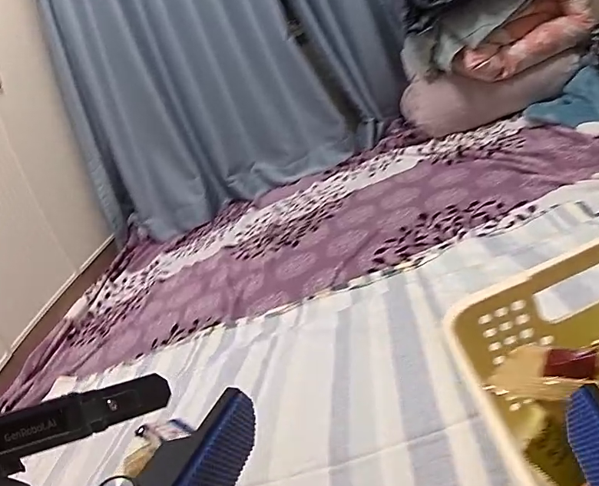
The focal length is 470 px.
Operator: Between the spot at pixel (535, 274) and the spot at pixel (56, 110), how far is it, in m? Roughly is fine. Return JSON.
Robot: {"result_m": 1.74}
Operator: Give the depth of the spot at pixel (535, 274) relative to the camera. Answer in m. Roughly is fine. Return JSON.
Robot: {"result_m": 0.25}
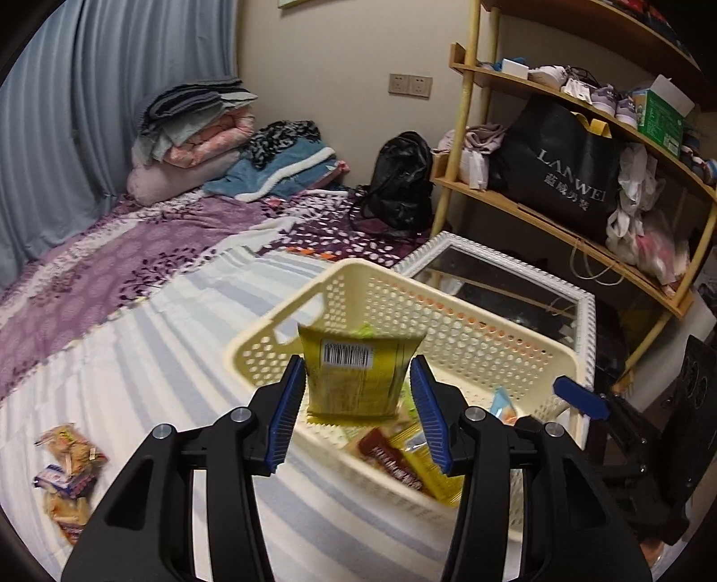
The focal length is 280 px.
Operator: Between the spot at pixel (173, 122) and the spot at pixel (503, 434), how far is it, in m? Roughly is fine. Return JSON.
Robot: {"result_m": 1.30}
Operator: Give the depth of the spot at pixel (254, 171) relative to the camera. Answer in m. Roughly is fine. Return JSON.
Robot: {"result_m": 1.03}
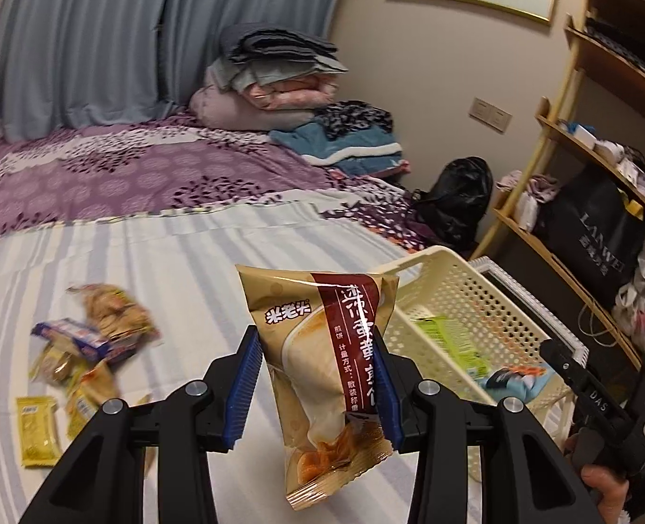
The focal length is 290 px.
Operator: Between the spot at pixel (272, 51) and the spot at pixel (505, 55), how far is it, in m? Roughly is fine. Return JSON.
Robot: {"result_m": 0.95}
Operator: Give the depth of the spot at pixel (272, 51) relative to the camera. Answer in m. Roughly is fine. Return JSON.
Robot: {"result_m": 0.95}
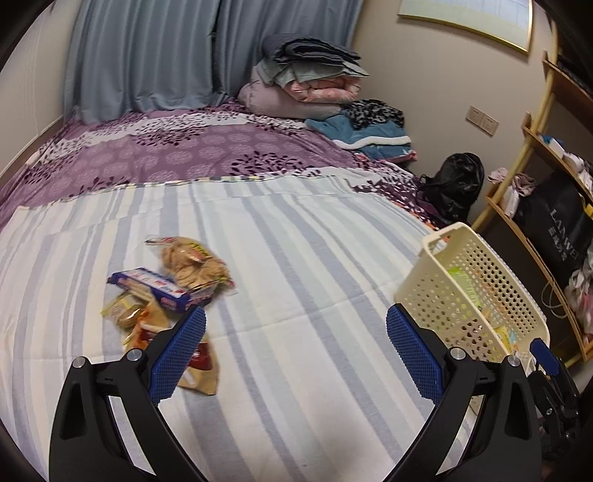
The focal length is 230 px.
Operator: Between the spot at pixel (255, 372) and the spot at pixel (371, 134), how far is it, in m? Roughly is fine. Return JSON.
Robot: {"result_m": 1.18}
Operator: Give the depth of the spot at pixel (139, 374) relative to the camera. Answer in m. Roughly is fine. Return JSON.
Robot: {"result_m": 0.06}
